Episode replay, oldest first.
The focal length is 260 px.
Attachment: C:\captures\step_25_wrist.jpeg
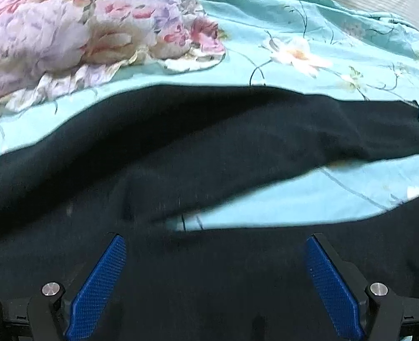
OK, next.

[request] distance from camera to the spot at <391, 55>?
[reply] 44.8 cm.
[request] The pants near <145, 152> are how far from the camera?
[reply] 23.8 cm.
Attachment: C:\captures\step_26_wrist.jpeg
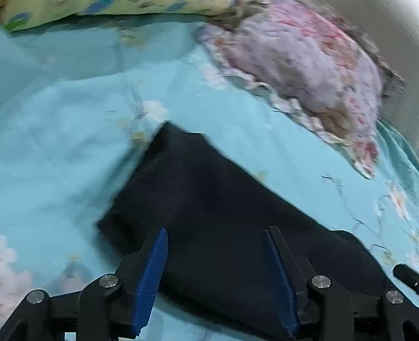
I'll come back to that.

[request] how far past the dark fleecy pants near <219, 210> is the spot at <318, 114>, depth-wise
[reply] 26.5 cm.
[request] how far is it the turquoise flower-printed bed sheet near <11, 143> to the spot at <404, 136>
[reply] 82.4 cm.
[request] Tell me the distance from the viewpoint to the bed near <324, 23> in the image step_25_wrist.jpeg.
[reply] 45.2 cm.
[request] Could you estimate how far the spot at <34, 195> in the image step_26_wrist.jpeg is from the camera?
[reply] 15.4 cm.
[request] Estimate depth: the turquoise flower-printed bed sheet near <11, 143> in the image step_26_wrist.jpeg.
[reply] 15.6 cm.
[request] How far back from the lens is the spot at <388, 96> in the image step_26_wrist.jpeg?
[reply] 54.0 cm.
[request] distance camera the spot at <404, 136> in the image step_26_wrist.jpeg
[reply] 58.8 cm.
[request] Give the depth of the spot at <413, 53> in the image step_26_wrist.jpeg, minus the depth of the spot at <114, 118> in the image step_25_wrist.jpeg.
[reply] 23.4 cm.
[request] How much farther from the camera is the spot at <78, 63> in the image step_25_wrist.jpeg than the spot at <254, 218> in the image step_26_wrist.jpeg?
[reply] 9.3 cm.
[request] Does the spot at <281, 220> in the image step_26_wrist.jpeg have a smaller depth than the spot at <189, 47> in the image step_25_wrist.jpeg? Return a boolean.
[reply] True
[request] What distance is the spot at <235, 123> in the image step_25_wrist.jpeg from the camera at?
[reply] 27.3 cm.
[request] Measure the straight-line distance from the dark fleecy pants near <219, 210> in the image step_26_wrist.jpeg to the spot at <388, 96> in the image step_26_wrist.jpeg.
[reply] 59.8 cm.
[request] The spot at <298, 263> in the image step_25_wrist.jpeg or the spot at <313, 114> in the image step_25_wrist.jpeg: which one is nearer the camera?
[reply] The spot at <298, 263> in the image step_25_wrist.jpeg.
